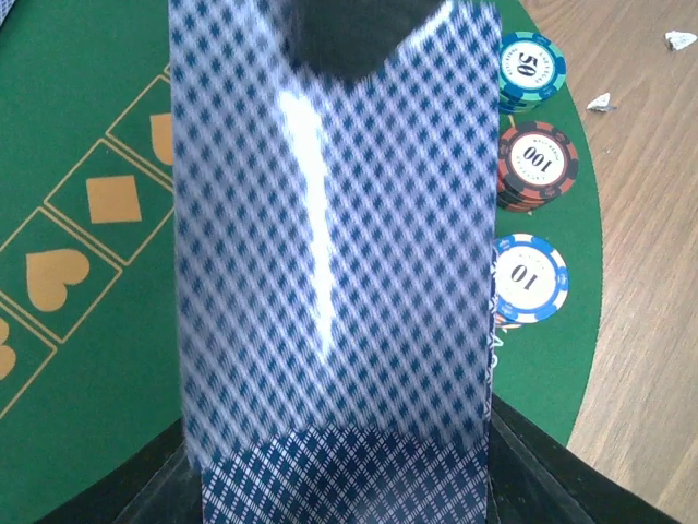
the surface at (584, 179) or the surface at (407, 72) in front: The surface at (407, 72)
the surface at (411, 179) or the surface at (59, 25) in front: The surface at (411, 179)
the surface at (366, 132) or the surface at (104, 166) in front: The surface at (366, 132)
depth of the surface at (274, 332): 7.8 cm
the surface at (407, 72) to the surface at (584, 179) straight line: 18.2 cm
